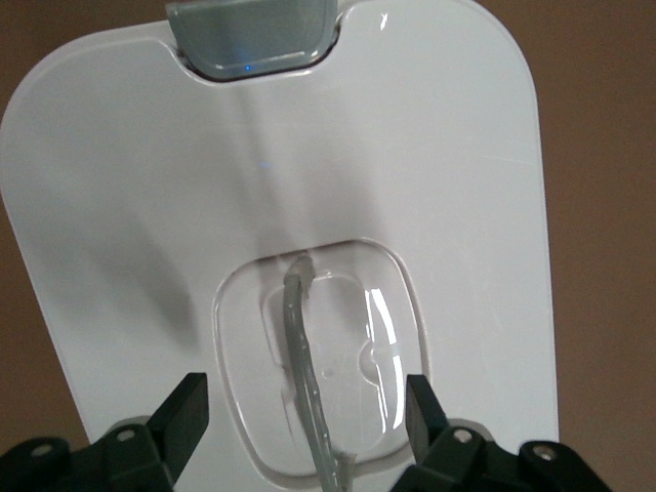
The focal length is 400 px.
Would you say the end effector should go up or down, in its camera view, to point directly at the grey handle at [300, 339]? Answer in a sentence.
To be aimed dead at the grey handle at [300, 339], I should move in my camera view up.
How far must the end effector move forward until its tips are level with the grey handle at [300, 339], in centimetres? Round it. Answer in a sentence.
The forward offset of the grey handle at [300, 339] from the gripper's fingertips along the gripper's axis is 2 centimeters.
